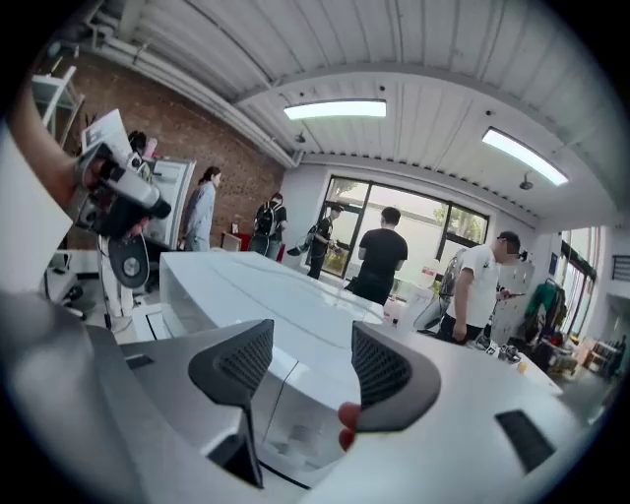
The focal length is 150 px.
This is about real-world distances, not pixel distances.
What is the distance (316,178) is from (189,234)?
109.47 inches

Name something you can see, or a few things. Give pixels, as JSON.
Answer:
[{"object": "microwave door", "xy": [268, 387]}]

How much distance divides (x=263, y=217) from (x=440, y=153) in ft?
9.612

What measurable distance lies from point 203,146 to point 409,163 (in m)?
3.508

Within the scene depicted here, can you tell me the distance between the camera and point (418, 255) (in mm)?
2616

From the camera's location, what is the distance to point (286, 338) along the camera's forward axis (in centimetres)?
16.6

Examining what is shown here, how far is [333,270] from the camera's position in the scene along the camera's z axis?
10.914 ft

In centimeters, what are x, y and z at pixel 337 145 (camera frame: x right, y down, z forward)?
(44.0, -203.3, 251.4)

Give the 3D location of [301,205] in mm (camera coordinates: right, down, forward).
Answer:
(-296, -1045, 3368)

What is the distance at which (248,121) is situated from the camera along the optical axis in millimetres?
1759

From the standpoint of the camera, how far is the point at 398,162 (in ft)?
7.713

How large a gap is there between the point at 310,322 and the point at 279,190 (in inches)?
149.64

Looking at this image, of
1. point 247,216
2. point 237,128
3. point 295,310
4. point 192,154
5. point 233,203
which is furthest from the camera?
point 247,216

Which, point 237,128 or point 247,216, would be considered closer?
point 237,128

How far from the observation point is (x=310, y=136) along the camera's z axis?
2.438m

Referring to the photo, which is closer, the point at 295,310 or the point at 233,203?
the point at 295,310

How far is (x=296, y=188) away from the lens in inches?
134.24

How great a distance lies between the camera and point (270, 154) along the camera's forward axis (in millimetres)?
2766
